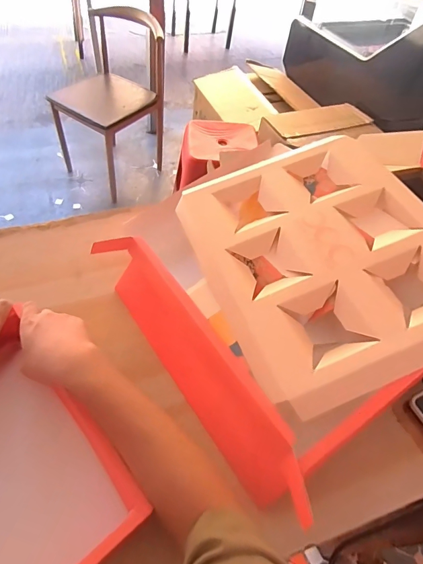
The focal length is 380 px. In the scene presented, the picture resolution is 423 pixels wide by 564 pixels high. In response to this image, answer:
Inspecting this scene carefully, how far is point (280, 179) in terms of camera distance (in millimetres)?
599

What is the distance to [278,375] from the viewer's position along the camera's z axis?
1.533 feet

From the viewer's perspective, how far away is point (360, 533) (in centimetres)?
48.0

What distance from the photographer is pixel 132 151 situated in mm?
1931

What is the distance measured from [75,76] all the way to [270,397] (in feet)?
7.61

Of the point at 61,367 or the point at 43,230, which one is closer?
the point at 61,367

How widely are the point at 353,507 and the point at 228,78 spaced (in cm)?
178.0

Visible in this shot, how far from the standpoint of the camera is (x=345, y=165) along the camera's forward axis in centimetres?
61.3

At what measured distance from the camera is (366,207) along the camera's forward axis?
57.1 cm

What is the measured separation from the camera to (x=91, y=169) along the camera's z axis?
1725mm

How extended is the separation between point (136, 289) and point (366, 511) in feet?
1.34

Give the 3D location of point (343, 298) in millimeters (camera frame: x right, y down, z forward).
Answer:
(167, 19, 499)

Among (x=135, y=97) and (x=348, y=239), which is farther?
(x=135, y=97)

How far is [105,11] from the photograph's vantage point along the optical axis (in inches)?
54.14

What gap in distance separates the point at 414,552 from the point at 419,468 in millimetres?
797

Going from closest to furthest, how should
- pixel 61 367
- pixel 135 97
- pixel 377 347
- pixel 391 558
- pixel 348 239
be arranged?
pixel 61 367 < pixel 377 347 < pixel 348 239 < pixel 391 558 < pixel 135 97

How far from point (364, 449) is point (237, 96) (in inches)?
64.24

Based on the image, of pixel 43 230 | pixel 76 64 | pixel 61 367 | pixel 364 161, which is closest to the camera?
pixel 61 367

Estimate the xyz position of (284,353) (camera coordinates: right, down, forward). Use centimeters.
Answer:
(8.7, 8.4, 47.5)

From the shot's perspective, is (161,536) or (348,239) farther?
(348,239)

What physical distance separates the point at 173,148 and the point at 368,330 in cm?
172.0

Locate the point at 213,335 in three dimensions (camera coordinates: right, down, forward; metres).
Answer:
(0.002, 0.070, 0.514)

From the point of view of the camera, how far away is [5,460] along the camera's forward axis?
48.0 centimetres
